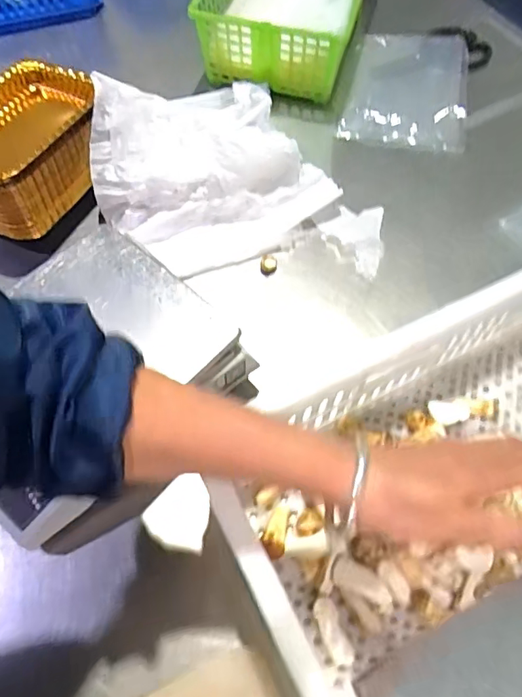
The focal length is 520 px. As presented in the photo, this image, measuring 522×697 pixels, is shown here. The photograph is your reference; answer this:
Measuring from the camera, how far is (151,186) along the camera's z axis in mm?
592

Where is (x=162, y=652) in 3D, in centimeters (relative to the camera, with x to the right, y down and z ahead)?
(-7.5, 23.3, 39.6)

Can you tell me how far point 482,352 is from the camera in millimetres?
530

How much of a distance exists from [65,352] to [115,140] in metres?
0.409

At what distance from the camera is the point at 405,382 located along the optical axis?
50.1cm

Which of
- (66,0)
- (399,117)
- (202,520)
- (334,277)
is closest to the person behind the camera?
(202,520)

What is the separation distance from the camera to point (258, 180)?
62.4cm

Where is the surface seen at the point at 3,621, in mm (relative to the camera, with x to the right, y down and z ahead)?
(-202, 215, 406)

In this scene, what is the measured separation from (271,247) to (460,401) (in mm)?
268

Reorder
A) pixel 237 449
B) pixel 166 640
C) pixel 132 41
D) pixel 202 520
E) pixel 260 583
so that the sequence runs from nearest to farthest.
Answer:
1. pixel 237 449
2. pixel 260 583
3. pixel 166 640
4. pixel 202 520
5. pixel 132 41

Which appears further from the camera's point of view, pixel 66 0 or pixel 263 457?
pixel 66 0

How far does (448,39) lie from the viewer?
0.793 metres

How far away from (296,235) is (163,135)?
0.196 metres

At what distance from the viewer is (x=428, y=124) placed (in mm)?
705

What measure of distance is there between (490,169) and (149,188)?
46.3 centimetres

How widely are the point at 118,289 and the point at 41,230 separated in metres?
0.180

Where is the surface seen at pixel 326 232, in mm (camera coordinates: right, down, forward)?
(79, -140, 624)

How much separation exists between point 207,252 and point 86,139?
179 millimetres

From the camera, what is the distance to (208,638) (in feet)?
1.311

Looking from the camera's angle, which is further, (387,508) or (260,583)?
(260,583)

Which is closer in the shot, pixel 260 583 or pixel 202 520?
pixel 260 583

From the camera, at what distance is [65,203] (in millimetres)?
588

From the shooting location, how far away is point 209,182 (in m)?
0.598
